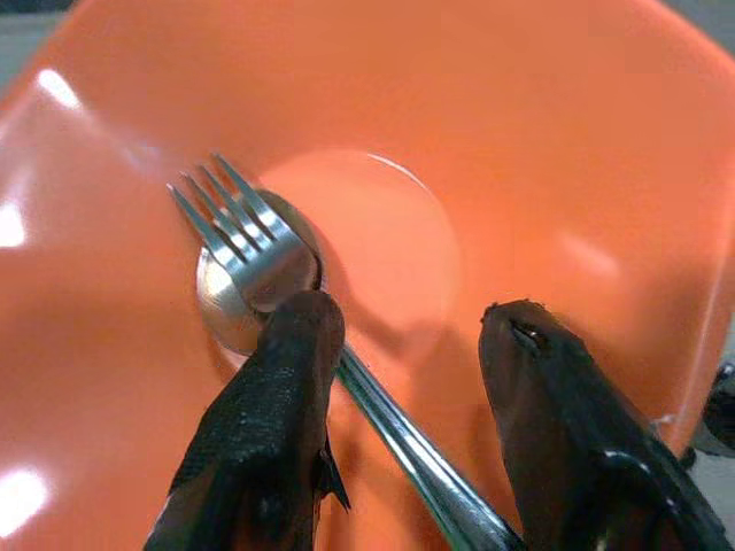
line length the silver spoon seen at column 224, row 317 to the silver metal fork seen at column 248, row 248 ... 2.2 centimeters
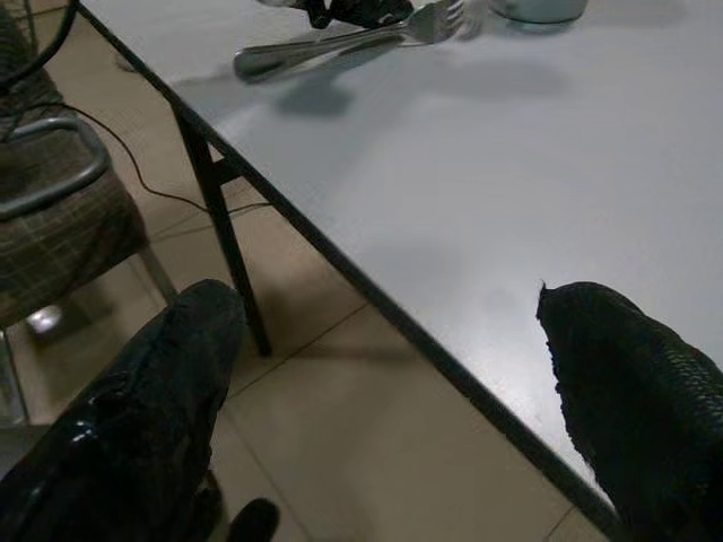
line length the table leg seen at column 220, row 227 to the fork seen at column 338, row 44 ... 39.2 centimeters
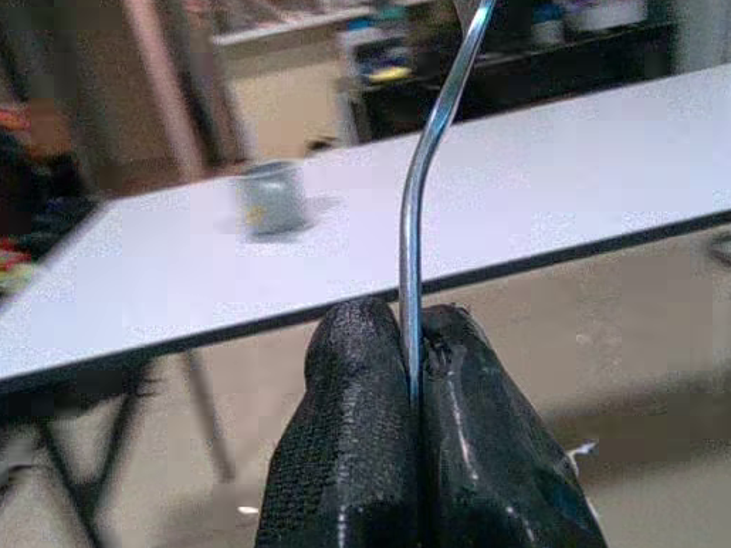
line length the cup seen at column 271, row 199 to the thin metal utensil seen at column 442, row 110 ... 60.9 centimeters
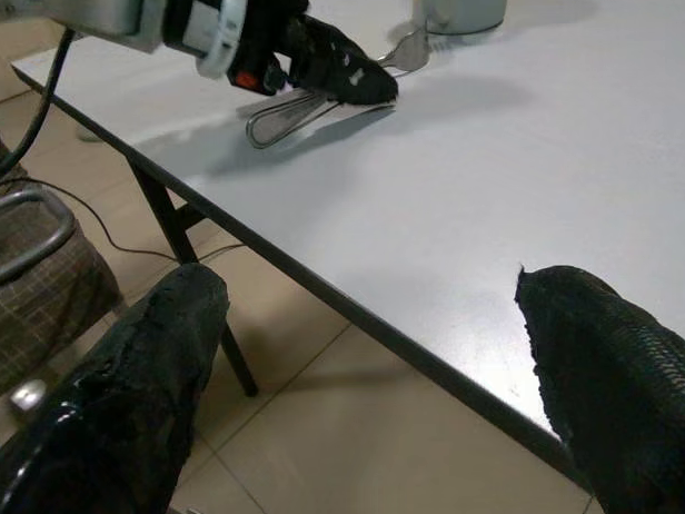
line length the table leg seen at column 174, row 224 to the spot at pixel column 290, row 506 ... 53.8 centimeters
